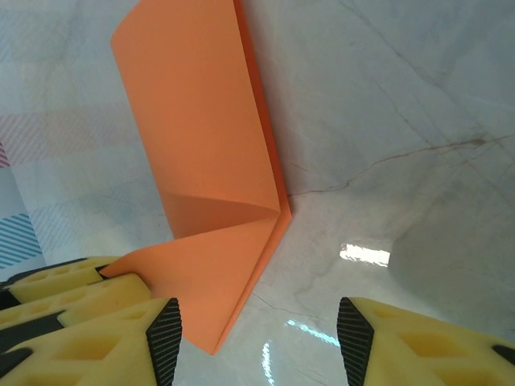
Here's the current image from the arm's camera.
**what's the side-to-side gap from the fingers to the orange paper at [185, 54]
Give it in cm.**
Left: 3.0 centimeters.

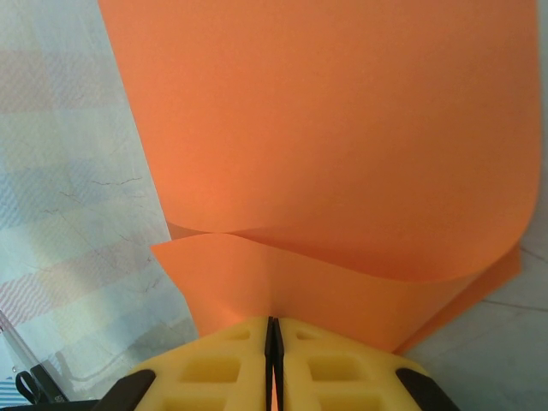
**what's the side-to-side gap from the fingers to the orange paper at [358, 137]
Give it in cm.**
Right: 1.5 centimeters.

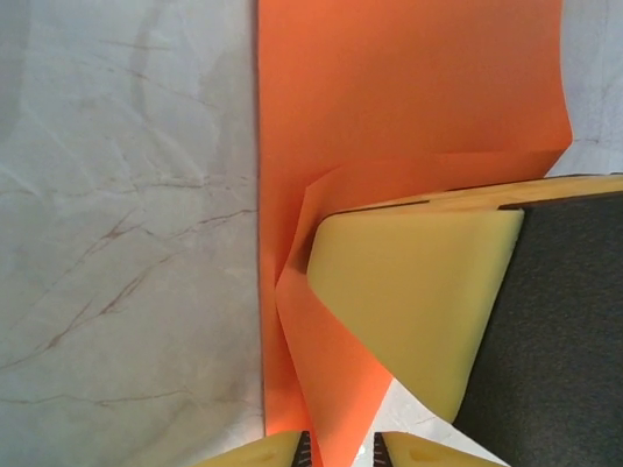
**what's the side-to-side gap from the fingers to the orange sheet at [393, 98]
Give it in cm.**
Right: 1.1 centimeters.

